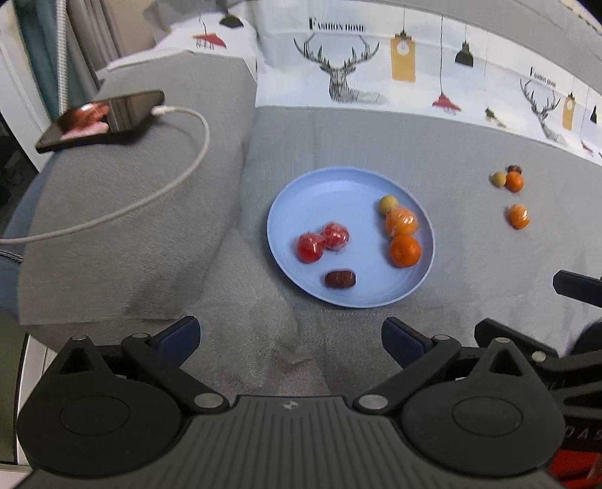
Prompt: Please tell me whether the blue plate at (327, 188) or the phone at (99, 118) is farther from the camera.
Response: blue plate

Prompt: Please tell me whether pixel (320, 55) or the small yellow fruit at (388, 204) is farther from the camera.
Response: pixel (320, 55)

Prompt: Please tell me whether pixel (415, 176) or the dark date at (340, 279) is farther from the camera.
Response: pixel (415, 176)

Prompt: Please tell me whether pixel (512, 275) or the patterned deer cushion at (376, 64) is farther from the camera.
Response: patterned deer cushion at (376, 64)

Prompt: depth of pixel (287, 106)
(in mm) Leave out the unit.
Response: 501

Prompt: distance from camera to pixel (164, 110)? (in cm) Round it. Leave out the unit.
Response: 22

